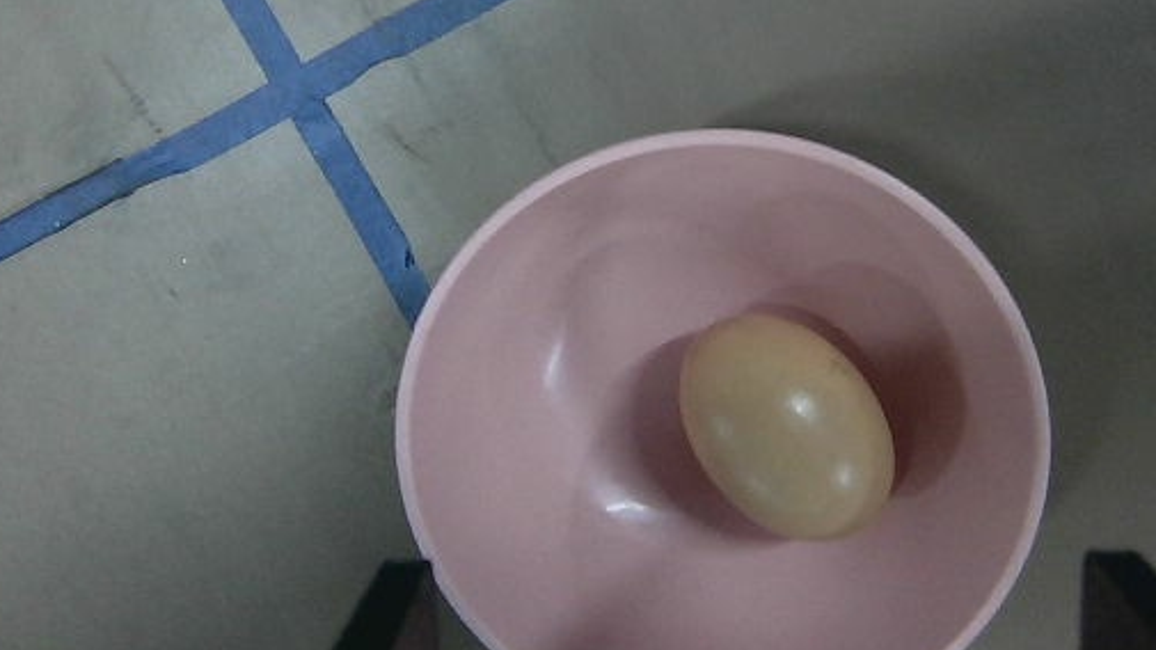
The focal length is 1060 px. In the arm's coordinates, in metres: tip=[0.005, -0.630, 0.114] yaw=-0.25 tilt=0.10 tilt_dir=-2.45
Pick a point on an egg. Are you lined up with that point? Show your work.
Egg: at (786, 426)
Where the gripper would land: (742, 387)
Offset right in the picture ≈ 0.010 m
Offset up in the picture ≈ -0.009 m
Picture right, in the arm's axes = (cos(yaw), sin(yaw)) = (cos(-0.25), sin(-0.25)) = (0.969, -0.247)
Picture up, in the arm's axes = (-sin(yaw), cos(yaw)) = (0.247, 0.969)
Move = offset right · picture right + offset up · picture up = 0.010 · (0.969, -0.247) + (-0.009) · (0.247, 0.969) = (0.007, -0.011) m
New position = tip + move = (0.005, -0.630) + (0.007, -0.011) = (0.012, -0.641) m
Length of the move = √(0.007² + (-0.011)²) = 0.013 m
Lined up (within 0.02 m)? 0.013 < 0.02, so yes
